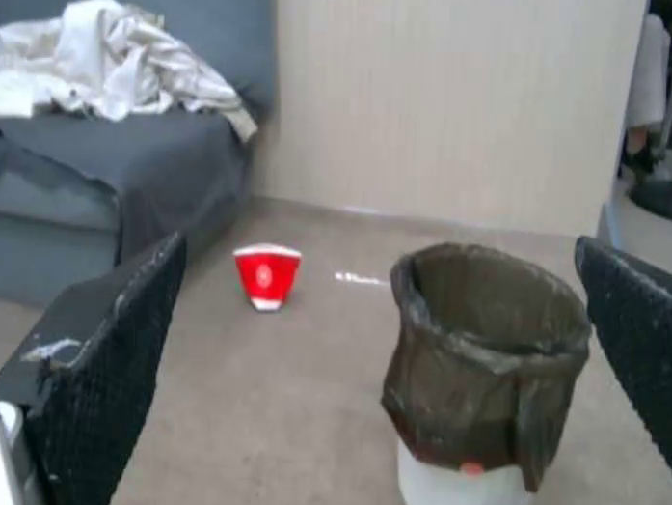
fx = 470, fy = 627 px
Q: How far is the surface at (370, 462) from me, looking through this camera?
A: approximately 72.5 centimetres
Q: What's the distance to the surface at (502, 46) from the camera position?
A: approximately 141.7 centimetres
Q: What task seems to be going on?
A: The gripper seems to be tidying up litter from the floor.
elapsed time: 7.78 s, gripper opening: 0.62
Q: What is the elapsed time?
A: 7.78 s
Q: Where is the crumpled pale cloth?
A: It is on the dark grey sofa.
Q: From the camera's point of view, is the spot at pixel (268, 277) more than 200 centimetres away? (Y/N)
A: N
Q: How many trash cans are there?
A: Just one.
